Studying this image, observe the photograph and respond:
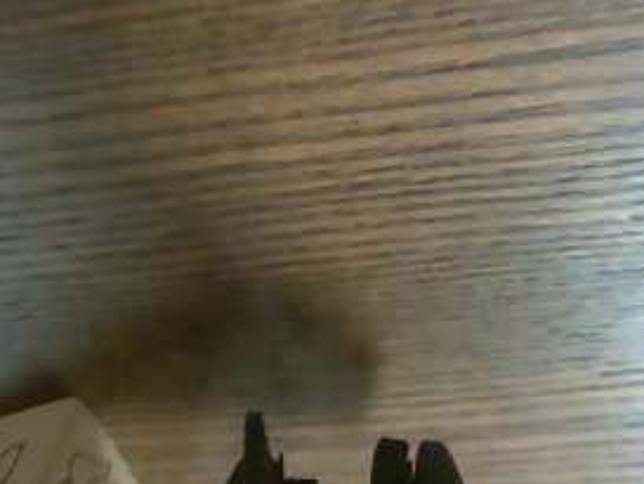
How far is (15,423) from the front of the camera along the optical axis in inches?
4.28

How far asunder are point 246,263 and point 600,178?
44 millimetres

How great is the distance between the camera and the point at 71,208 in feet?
0.31

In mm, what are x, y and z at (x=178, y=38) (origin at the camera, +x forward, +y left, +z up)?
(85, 16, 23)

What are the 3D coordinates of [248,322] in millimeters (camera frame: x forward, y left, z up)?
(102, 10, -11)

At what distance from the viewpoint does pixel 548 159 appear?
0.295 ft

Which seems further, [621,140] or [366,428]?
[366,428]

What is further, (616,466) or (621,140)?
(616,466)

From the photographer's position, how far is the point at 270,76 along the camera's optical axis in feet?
0.28

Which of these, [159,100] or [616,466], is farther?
[616,466]

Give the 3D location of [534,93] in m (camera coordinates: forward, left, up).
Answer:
(0.086, -0.024, 0.017)

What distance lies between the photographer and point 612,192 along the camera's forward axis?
3.61 inches

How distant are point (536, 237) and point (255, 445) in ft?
0.14

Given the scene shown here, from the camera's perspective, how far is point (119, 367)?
106mm

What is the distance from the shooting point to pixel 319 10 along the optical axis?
8.3cm

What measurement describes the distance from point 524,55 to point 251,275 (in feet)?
0.14

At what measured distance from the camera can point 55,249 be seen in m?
0.10

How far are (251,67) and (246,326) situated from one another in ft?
0.12

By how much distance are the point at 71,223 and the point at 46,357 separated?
0.073ft

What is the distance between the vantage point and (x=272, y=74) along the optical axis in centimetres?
8.6

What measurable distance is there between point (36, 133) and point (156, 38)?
0.064 feet
